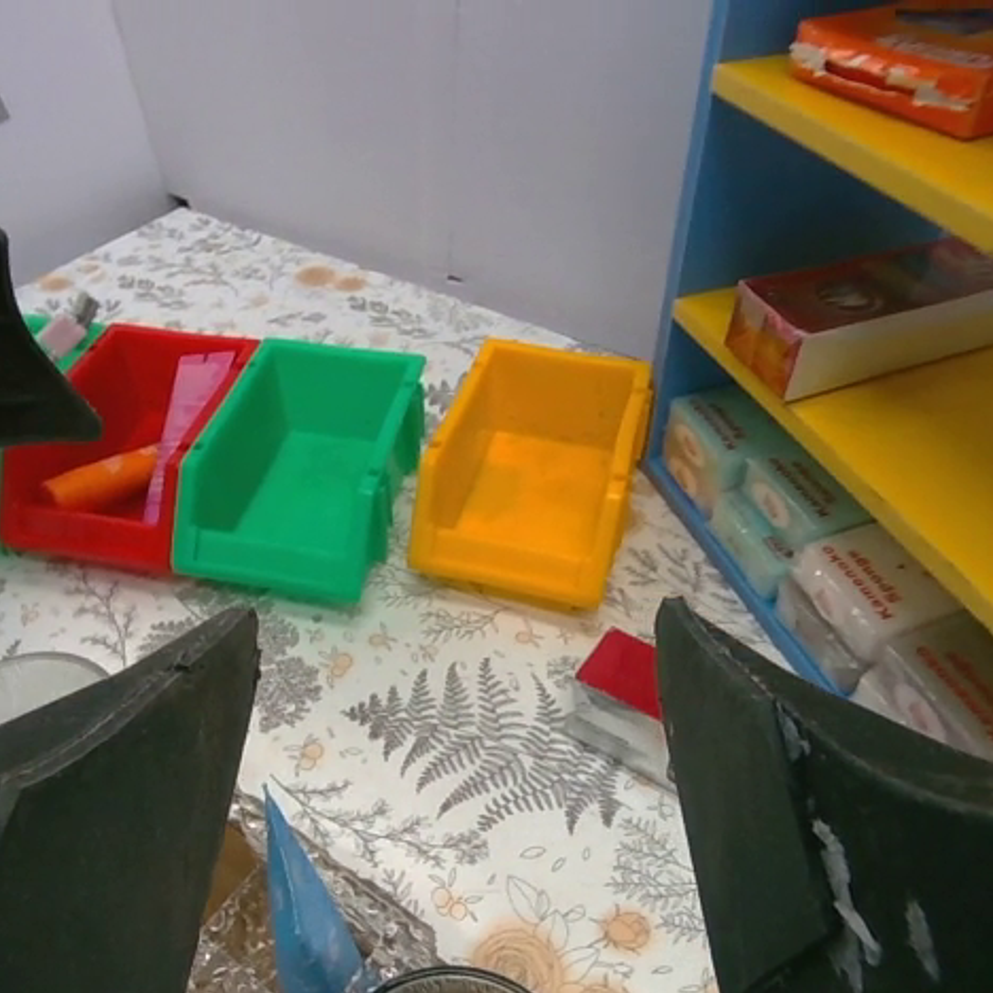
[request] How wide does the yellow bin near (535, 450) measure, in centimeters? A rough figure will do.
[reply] 12 cm
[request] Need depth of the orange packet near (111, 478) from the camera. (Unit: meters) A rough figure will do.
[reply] 0.56 m
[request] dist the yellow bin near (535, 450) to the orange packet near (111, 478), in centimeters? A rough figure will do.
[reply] 30 cm
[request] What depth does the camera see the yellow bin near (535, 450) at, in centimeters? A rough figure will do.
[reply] 62 cm
